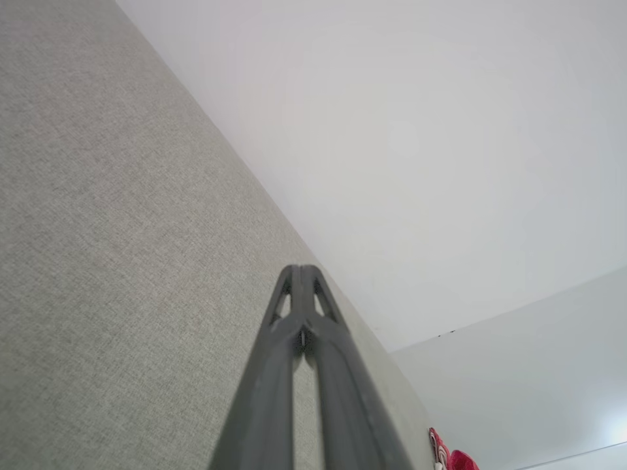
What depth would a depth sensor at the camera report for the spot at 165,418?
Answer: Roughly 174 millimeters.
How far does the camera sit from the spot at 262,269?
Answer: 312 millimeters.
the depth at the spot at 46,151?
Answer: About 182 millimeters.
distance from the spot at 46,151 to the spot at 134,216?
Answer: 63 millimeters
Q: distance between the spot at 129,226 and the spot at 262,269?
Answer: Straight line: 134 millimeters.
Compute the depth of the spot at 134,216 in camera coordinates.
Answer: Estimated at 214 millimeters.
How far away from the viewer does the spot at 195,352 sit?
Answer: Around 207 millimeters.
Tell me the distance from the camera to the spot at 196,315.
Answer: Close to 219 millimeters.
